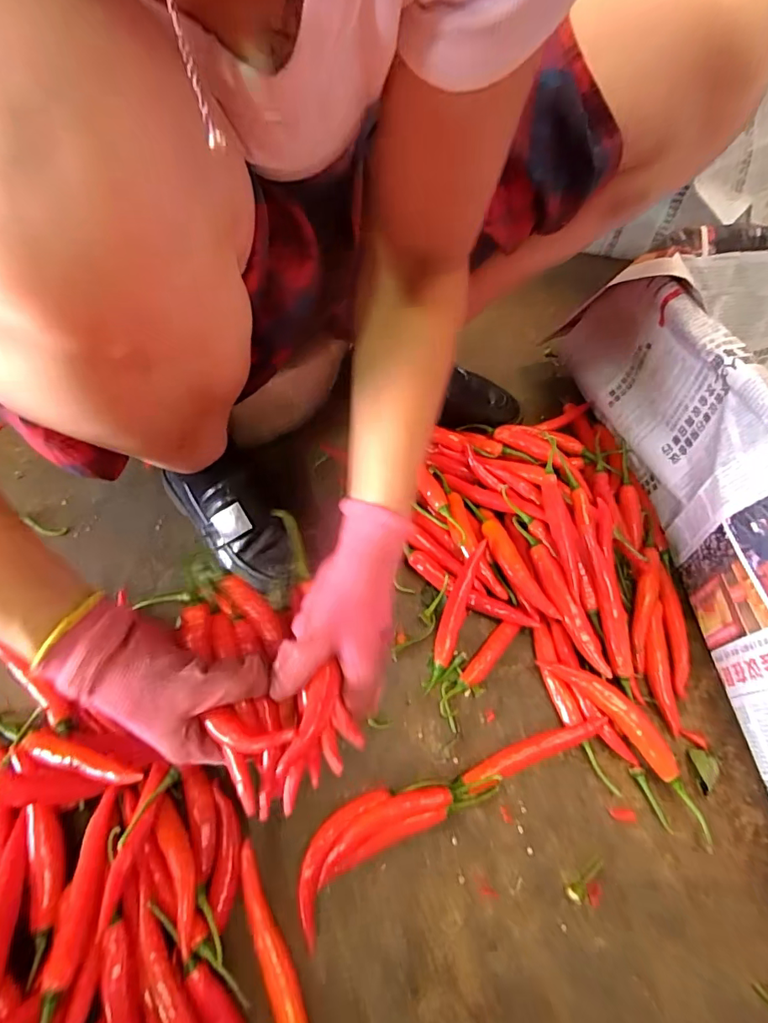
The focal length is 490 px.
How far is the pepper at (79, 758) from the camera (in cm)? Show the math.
Edges: (22, 739), (137, 783)
True size ~ 10.0 cm
Apparent size = sqrt((137 - 22)**2 + (783 - 739)**2) = 123 px
Distance = focal length * true size / apparent size = 490 * 10.0 / 123 = 39.8 cm
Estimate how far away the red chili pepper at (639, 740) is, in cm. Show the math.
Edges: (540, 661), (711, 843)
True size ~ 22.7 cm
Apparent size = sqrt((711 - 540)**2 + (843 - 661)**2) = 250 px
Distance = focal length * true size / apparent size = 490 * 22.7 / 250 = 44.5 cm
